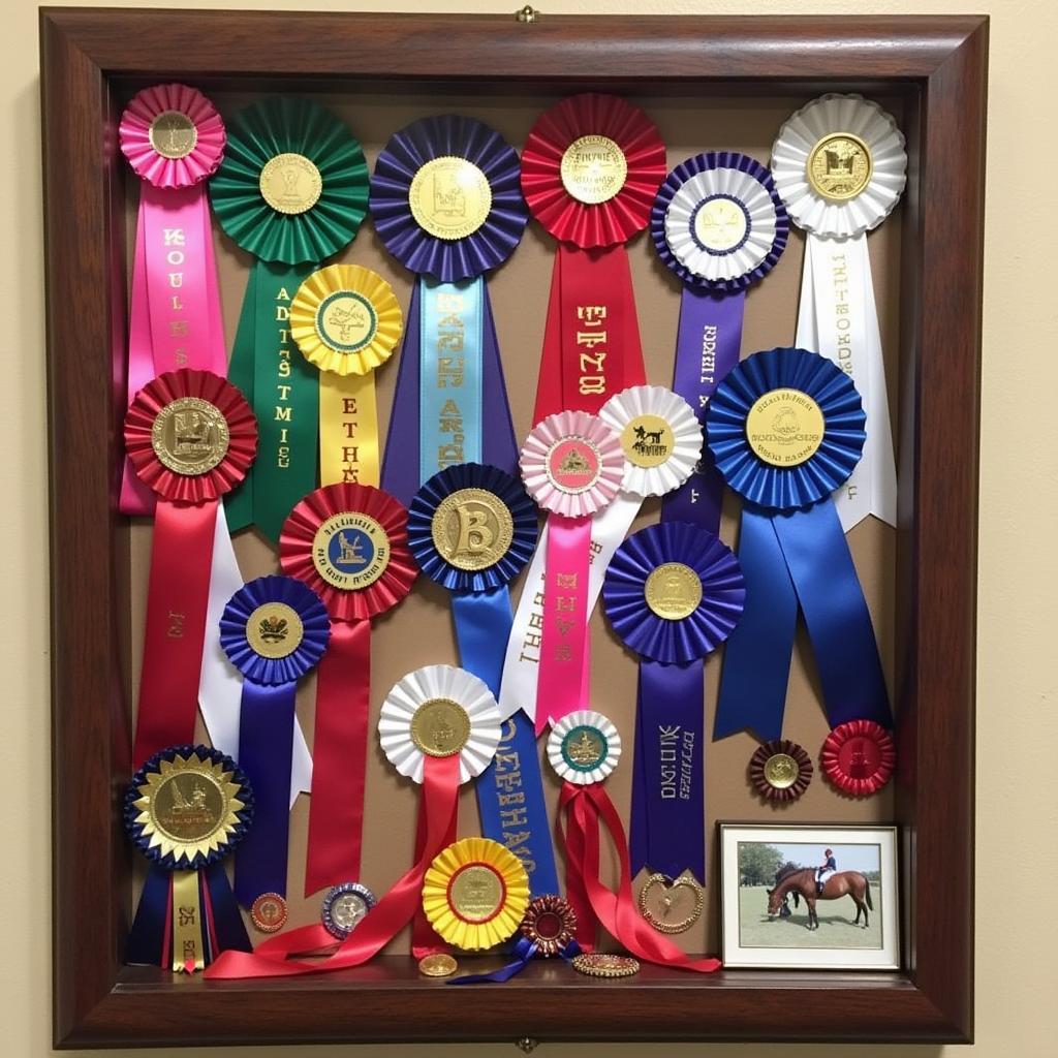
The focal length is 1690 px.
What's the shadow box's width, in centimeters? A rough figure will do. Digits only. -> 62
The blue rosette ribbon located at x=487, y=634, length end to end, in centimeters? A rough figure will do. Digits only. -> 30
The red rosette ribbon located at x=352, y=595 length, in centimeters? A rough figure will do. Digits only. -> 28
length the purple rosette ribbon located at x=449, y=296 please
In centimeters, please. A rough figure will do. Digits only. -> 27
